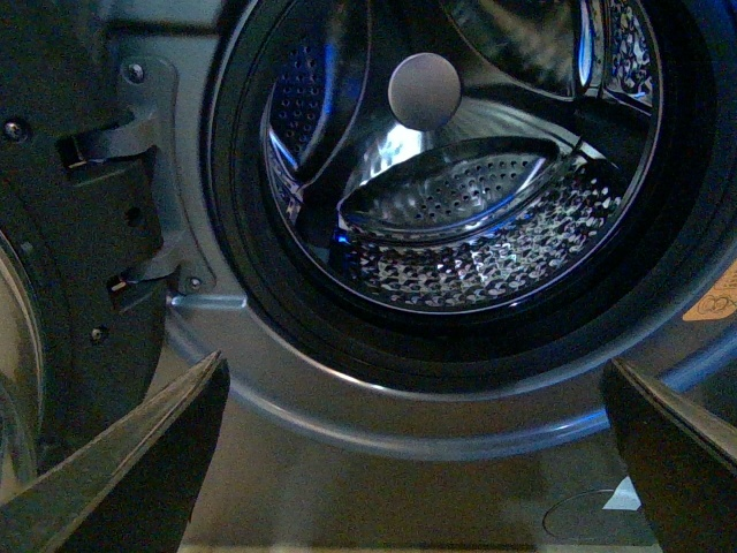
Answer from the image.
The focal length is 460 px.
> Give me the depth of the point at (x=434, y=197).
about 74.3 centimeters
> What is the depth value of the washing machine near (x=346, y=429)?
about 42.7 centimeters
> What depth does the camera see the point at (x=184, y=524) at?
about 8.3 centimeters
